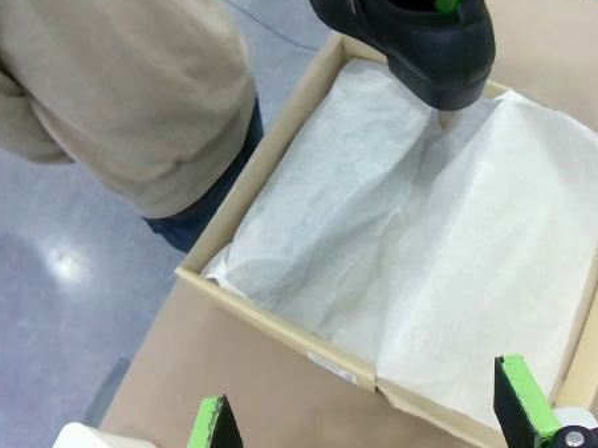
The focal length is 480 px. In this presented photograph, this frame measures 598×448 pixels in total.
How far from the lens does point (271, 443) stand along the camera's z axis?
477 mm

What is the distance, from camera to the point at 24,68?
16.67 inches

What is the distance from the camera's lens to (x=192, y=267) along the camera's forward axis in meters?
0.470

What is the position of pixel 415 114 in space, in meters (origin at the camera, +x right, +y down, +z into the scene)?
(0.123, -0.116, 0.492)

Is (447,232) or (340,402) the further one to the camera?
(340,402)

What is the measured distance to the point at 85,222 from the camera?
181.5 cm

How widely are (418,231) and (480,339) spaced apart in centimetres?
12.3

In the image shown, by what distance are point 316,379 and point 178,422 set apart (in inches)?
6.55

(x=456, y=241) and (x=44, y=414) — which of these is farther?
(x=44, y=414)

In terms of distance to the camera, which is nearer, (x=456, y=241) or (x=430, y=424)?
(x=456, y=241)

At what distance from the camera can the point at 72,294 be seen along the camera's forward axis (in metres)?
1.703

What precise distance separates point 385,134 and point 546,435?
42.4 centimetres

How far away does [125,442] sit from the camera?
0.427m

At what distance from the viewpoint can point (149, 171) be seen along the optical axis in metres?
0.614

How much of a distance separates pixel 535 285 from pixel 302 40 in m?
1.691

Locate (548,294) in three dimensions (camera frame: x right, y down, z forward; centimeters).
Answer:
(25.4, 7.2, 44.5)

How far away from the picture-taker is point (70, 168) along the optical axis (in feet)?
6.375

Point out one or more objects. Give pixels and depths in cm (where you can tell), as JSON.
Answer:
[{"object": "shoe", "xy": [410, 7]}, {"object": "box", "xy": [284, 338], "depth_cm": 40.9}]
